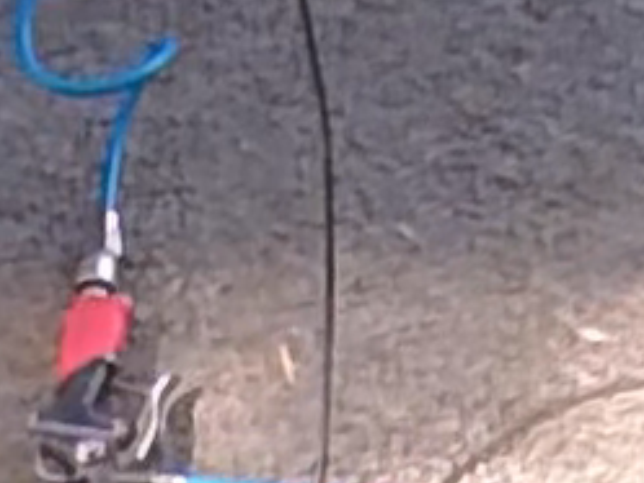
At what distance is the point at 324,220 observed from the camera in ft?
3.446

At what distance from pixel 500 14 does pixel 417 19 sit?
5.7 cm

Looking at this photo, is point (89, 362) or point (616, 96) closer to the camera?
point (89, 362)

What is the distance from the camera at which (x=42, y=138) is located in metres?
1.123

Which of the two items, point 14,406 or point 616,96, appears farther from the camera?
point 616,96

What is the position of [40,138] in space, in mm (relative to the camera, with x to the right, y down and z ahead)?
(-182, -67, 1126)

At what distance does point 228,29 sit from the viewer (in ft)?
3.927

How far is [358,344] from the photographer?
98.0cm

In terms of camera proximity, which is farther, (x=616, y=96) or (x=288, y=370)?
(x=616, y=96)

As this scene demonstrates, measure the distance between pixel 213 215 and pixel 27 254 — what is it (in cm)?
11.5

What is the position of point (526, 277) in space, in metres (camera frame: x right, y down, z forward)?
(0.120, 0.021, 1.009)

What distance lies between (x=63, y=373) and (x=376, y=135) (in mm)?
259

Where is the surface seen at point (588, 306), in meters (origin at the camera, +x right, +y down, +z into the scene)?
(0.154, 0.037, 0.992)

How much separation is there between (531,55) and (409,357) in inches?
10.60

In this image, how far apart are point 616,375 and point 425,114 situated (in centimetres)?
24.0

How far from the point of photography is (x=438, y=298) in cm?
100.3

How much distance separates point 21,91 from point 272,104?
165 millimetres

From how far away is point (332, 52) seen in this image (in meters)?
1.160

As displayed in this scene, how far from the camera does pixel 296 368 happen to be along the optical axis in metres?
0.974

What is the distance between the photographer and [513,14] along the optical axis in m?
1.171

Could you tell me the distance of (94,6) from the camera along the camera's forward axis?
1.194 m
